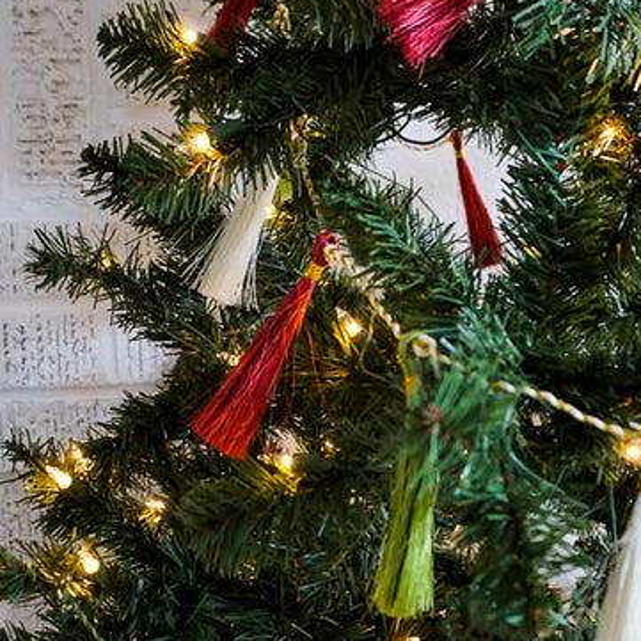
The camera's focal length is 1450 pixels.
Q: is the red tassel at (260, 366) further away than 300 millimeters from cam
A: Yes.
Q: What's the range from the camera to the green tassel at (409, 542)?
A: 428 millimeters.
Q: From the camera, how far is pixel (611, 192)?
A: 525 millimeters.
